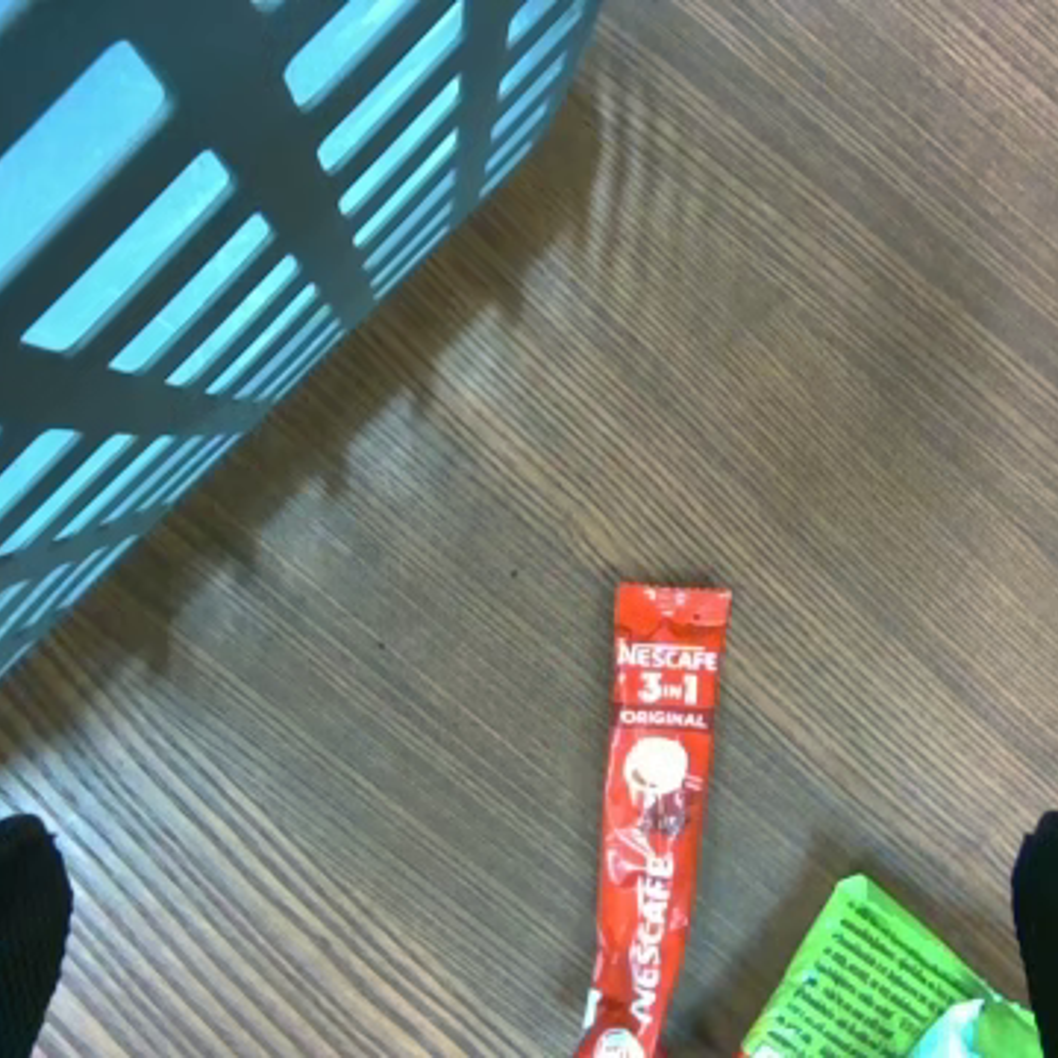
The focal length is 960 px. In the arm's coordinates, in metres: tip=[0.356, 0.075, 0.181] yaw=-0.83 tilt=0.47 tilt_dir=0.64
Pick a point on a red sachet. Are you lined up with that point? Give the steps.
Red sachet: at (671, 618)
Where the gripper would land: (512, 647)
Error right in the image ≈ 0.048 m
Error up in the image ≈ 0.009 m
Image right, in the arm's axes = (cos(yaw), sin(yaw)) = (cos(-0.83), sin(-0.83)) = (0.675, -0.738)
Image up, in the arm's axes = (-sin(yaw), cos(yaw)) = (0.738, 0.675)
Move = error right * image right + error up * image up = 0.048 * (0.675, -0.738) + 0.009 * (0.738, 0.675) = (0.039, -0.029) m
Target = tip + move = (0.356, 0.075) + (0.039, -0.029) = (0.395, 0.046) m
Length of the move = sqrt(0.039^2 + (-0.029)^2) = 0.049 m
Lined up (within 0.02 m)? 0.049 >= 0.02, so no
